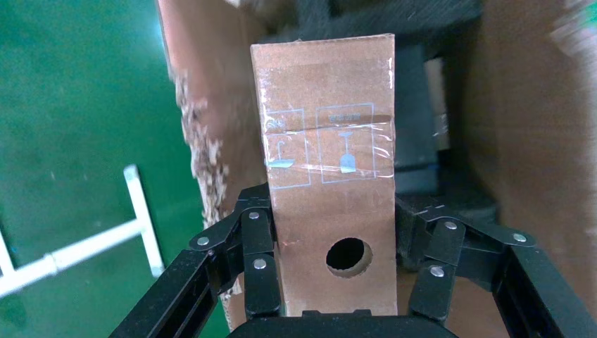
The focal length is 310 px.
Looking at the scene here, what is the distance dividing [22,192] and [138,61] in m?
0.423

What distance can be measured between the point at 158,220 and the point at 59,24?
0.402 m

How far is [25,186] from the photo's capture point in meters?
0.661

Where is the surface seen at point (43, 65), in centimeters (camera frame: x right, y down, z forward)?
(-49.0, -20.5, 58.1)

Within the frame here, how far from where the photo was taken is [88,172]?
2.058 ft

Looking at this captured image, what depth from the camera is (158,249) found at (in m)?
0.641

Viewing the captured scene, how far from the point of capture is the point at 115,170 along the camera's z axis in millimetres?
614

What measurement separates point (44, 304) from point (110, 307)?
191 mm

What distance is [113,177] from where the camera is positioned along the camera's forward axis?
2.032 ft

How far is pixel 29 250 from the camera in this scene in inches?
27.67

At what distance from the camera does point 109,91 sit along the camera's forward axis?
56.6 centimetres

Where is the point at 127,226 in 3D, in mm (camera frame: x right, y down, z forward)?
(-361, 113, 639)

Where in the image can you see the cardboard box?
[327,176]

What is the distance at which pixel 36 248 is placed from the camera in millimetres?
698
